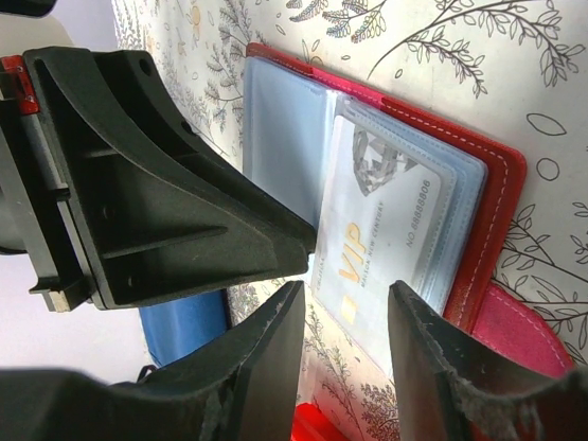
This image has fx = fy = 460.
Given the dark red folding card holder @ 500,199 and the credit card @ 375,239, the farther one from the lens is the credit card.
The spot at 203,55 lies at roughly 29.7 cm from the camera.
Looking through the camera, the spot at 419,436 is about 8.3 cm away.
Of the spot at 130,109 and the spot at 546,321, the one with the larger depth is the spot at 130,109.
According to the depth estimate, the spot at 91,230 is 18.1 cm from the camera.
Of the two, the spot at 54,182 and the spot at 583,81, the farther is the spot at 54,182.
